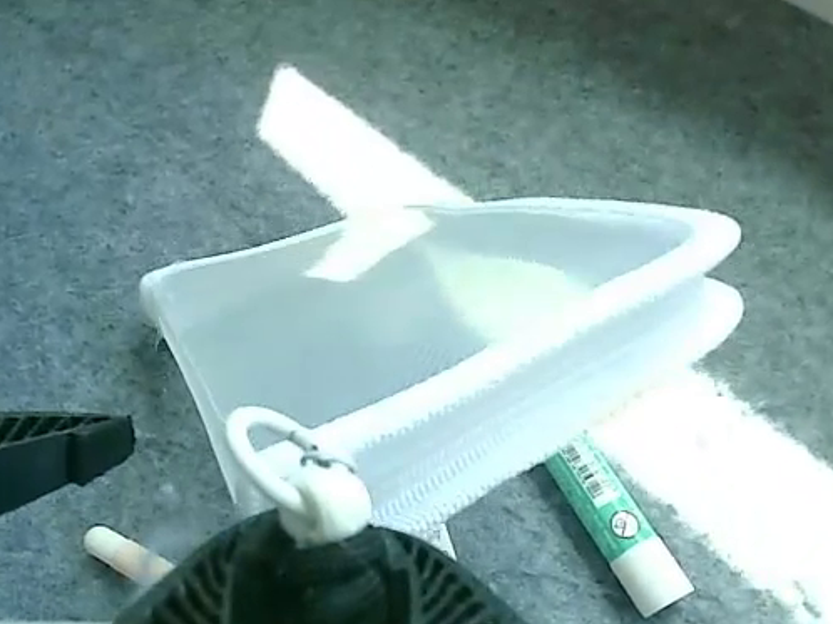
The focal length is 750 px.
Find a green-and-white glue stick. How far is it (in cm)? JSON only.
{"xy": [641, 559], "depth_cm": 25.9}
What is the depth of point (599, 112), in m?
0.37
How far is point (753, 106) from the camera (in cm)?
37.1
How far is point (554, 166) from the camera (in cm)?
36.1
